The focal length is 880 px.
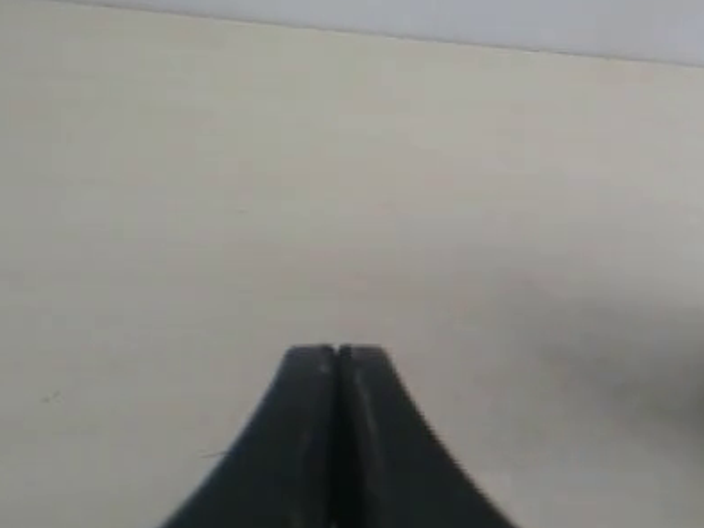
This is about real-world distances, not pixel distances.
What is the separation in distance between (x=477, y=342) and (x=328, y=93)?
0.23 m

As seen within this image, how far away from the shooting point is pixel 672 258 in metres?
0.53

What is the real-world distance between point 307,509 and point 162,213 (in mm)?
404

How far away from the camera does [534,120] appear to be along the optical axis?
61.6cm

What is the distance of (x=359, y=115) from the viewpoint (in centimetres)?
58.0

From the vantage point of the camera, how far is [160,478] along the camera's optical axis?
355mm

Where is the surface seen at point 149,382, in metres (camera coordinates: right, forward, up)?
(-0.088, 0.388, -0.051)

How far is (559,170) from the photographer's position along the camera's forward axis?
1.885 ft

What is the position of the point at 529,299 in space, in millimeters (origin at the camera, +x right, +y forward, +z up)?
(94, 473, -18)

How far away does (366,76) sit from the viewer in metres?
0.62

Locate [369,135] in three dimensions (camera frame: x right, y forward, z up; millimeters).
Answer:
(12, 564, 83)

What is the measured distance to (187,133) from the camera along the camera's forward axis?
0.53 m

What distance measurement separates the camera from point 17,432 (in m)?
0.36

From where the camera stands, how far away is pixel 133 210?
1.534 ft

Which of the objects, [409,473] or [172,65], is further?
[172,65]

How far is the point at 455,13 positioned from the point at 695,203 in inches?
9.11

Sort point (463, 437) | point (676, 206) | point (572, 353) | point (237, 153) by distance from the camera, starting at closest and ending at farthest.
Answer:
point (463, 437)
point (572, 353)
point (237, 153)
point (676, 206)

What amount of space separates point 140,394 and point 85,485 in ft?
0.15

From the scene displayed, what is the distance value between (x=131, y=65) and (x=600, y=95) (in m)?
0.35

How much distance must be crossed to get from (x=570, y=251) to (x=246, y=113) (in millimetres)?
218

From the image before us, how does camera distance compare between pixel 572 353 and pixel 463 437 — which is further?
pixel 572 353

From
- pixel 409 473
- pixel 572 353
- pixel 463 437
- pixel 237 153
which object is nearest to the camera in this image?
pixel 409 473

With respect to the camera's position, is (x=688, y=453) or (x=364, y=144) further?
(x=364, y=144)
